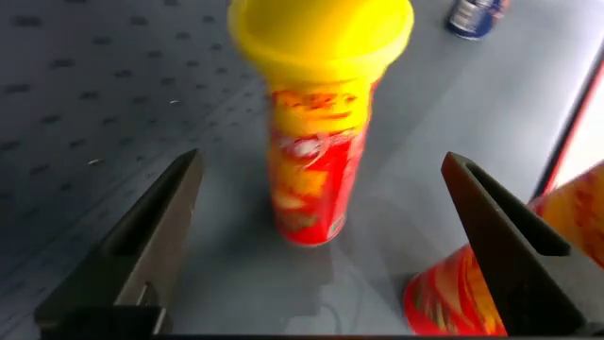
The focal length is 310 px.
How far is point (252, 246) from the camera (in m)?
0.278
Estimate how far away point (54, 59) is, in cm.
17.8
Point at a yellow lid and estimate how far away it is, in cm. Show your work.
Pixel: (313, 41)
Edge pixels: (235, 41), (407, 41)
Size in pixels = 407 - 235 = 172 px
Actual size ≈ 6.5 cm
Depth = focal length × actual size / size in pixels = 310 × 6.5 / 172 = 11.7 cm
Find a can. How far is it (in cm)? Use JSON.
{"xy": [475, 17], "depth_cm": 39.8}
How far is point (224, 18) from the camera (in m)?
0.246
